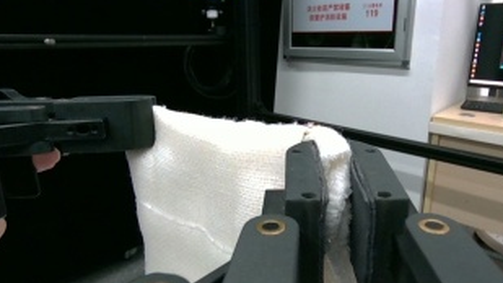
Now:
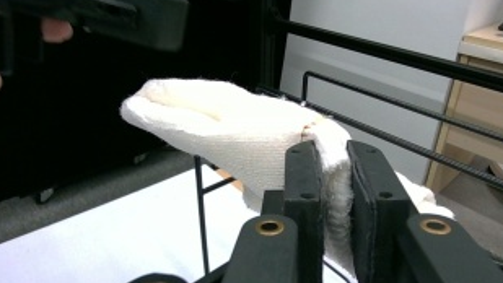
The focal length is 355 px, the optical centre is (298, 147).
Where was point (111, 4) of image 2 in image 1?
moved
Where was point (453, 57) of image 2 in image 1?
[425, 139]
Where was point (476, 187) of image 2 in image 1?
hidden
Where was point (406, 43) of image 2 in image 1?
[381, 125]
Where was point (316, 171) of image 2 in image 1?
on the gripper
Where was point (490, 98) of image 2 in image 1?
[464, 170]
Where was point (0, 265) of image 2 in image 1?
out of view
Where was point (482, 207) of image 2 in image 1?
hidden
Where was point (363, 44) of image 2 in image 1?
[344, 132]
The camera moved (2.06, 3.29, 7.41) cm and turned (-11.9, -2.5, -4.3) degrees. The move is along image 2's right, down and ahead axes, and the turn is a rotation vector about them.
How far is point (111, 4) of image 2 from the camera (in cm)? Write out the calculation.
In image 1: it moved, so can't triangulate
Depth by eye ≈ 14.7 cm
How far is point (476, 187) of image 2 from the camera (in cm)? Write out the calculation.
In image 1: hidden, so can't triangulate
Depth by eye ≈ 170.4 cm
